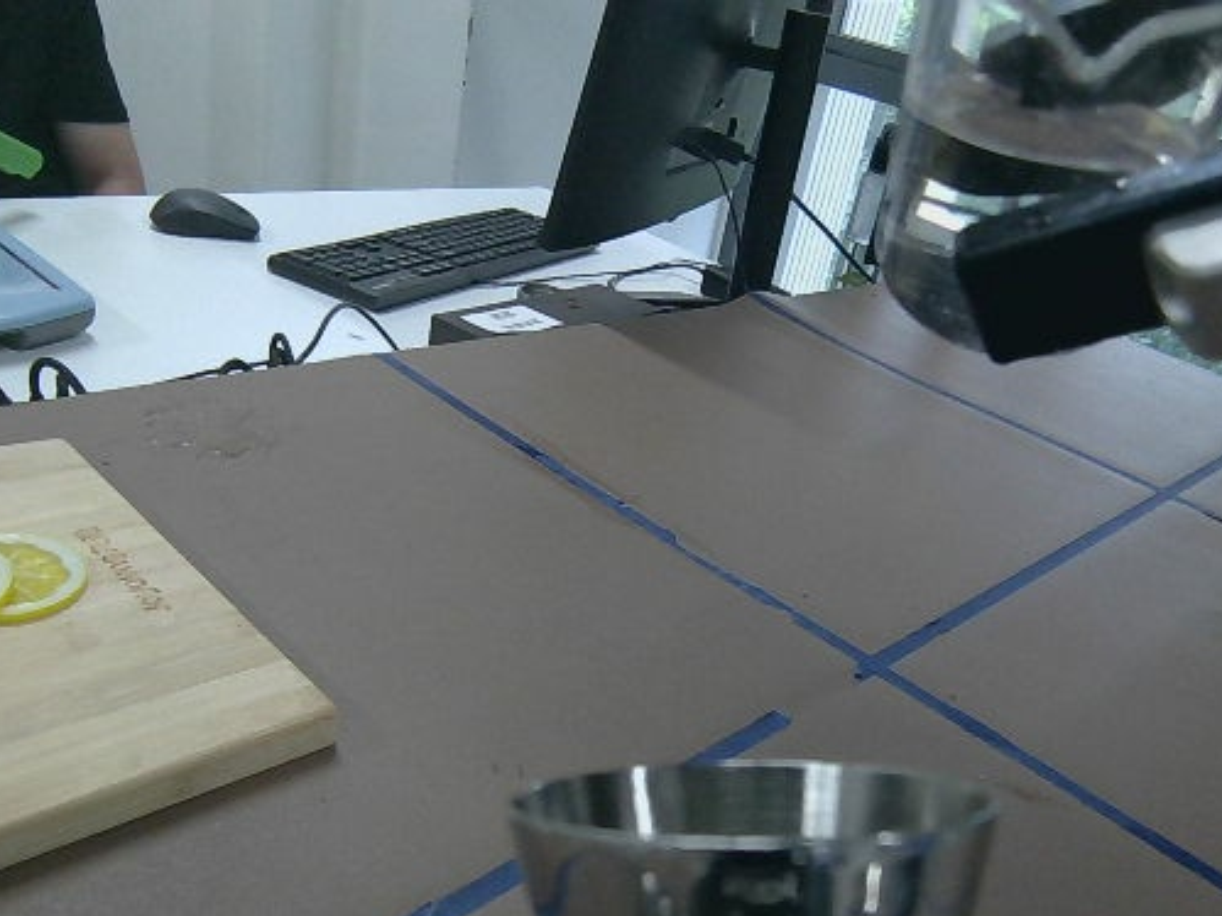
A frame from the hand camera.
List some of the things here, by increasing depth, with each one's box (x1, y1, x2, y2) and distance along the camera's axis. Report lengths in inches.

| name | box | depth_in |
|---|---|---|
| black computer monitor | [541, 0, 828, 294] | 38.7 |
| black box | [429, 284, 661, 345] | 39.8 |
| black keyboard | [267, 208, 590, 311] | 46.5 |
| black computer mouse | [149, 189, 260, 240] | 46.7 |

